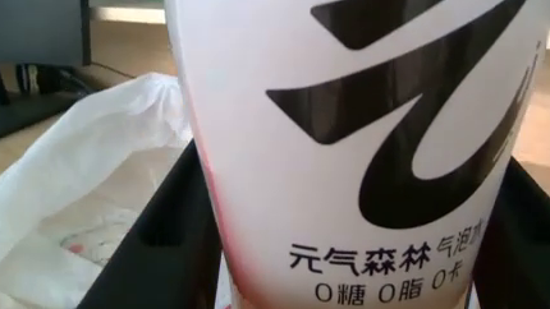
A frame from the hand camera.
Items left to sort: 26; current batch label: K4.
[request] Would pixel [239, 276] be more than 2 inches from the camera in this shot?
[reply] Yes
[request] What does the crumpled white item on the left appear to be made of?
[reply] Thin, translucent plastic.
[request] What's the z-distance of pixel [487, 271] from the camera, in inches?
[reply] 3.5
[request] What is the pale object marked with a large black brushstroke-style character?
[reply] It is a drink container with Chinese branding for sparkling water.
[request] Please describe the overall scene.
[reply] A pale drink container with black Chinese lettering is held close to the camera between dark gripper fingers. A crumpled, translucent white bag lies to the left. A wooden-toned surface and some dark equipment are visible in the background.
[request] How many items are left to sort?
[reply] There are 26 items left to sort.
[request] Given 3 inches, is the bottle at pixel [369, 97] nearer the camera than that?
[reply] Yes
[request] How long would a straight line from the bottle at pixel [369, 97] to pixel [31, 296] be, in inches?
[reply] 13.7
